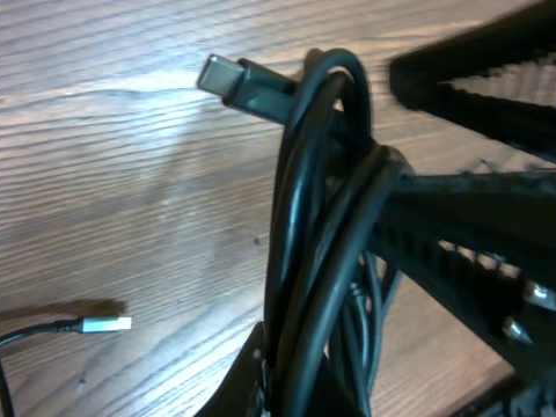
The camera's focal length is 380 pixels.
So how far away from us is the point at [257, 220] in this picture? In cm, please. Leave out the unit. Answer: 28.2
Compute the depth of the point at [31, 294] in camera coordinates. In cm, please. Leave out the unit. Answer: 23.5
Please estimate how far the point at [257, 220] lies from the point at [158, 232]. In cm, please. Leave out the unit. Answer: 7.1
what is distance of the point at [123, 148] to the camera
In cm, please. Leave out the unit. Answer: 24.6
